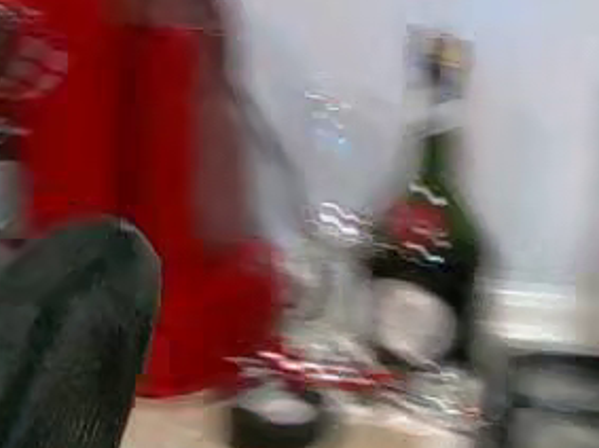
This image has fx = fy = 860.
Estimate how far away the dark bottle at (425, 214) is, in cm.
59.9
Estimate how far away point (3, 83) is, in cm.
54.0
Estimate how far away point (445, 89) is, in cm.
59.7
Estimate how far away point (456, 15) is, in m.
0.681
